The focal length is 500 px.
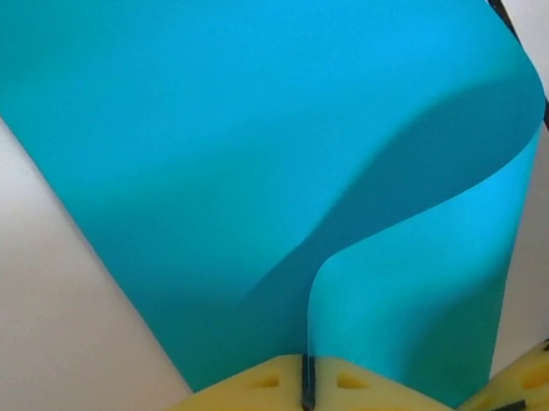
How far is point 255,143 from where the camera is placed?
0.096m

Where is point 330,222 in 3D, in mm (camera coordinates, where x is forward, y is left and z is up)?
(98, -11, -3)

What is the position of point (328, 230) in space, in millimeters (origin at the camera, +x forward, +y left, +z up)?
(98, -11, -5)

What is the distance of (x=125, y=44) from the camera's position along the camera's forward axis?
0.301 ft

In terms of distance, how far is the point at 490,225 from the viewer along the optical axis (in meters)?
0.102

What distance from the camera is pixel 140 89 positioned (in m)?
0.092

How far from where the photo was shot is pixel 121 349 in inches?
3.49

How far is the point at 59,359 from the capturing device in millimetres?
86

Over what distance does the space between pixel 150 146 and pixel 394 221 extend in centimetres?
5.0

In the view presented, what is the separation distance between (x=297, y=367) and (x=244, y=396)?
1.3cm

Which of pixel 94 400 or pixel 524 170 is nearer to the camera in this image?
pixel 94 400

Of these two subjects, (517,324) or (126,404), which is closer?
(126,404)

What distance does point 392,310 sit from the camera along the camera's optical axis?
0.318 feet

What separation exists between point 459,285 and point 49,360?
0.258ft

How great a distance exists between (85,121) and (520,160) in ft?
0.295

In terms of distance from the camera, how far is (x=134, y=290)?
8.9 cm

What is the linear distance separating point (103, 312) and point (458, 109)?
0.275 feet

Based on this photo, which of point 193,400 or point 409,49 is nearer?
point 193,400

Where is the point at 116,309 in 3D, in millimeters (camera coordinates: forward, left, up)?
(89, 28, -18)

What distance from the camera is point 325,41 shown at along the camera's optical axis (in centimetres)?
10.1

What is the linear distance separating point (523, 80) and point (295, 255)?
2.75 inches
